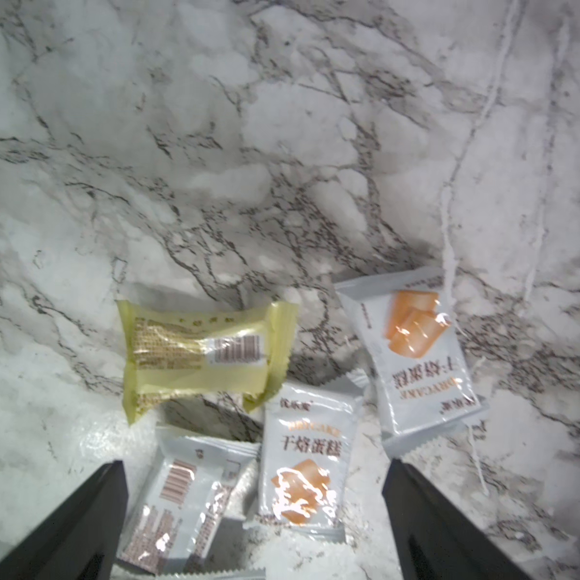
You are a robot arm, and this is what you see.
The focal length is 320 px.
### Which side of the packet located at [194, 353], right or left, should a spoon go if it must sit between the packet located at [194, 353] and the marble in the picture?
A) left
B) right
A)

### Turned a quarter turn clockwise, would the packet located at [194, 353] sit above the marble in the picture?
A) yes
B) no
B)

